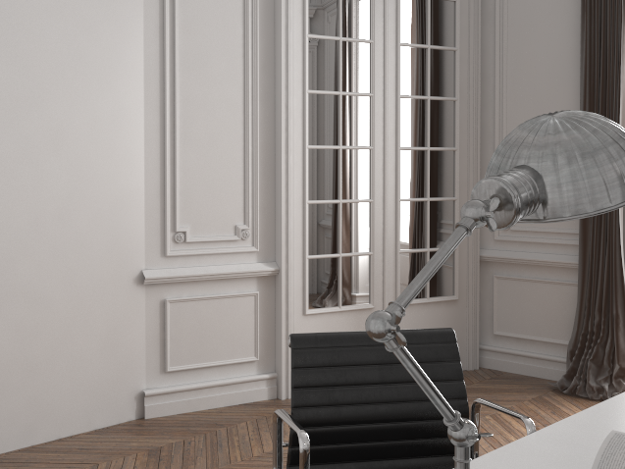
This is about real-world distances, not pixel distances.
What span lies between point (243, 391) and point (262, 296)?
563 mm

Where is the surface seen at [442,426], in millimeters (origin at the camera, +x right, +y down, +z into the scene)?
(352, 518, 2390)

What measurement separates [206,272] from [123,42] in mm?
1351

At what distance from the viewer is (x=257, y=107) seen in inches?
199

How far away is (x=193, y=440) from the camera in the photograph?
4426mm

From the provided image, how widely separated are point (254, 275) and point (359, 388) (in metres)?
2.78

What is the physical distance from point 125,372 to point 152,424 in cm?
31

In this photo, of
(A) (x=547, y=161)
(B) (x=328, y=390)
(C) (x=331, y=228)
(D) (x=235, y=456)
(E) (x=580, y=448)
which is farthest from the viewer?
(C) (x=331, y=228)

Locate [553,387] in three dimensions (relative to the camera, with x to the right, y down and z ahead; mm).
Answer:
(1514, 955, 5563)

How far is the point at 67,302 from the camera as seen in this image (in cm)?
440

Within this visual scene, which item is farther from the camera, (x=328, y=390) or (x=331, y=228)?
(x=331, y=228)

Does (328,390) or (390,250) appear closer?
(328,390)

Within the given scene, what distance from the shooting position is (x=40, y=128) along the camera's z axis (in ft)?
13.9

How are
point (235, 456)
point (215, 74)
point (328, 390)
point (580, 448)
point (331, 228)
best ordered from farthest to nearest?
point (331, 228) → point (215, 74) → point (235, 456) → point (328, 390) → point (580, 448)

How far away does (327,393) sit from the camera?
2325mm

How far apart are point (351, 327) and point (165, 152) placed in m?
1.64

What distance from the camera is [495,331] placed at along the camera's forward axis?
6016 mm

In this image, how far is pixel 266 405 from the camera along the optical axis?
16.6 feet

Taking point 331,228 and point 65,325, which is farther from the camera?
point 331,228

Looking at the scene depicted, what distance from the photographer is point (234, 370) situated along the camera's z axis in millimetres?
5098

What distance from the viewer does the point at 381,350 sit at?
2.39 m

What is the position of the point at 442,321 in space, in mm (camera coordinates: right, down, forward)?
(862, 577, 5862)

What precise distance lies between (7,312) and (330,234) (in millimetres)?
2008
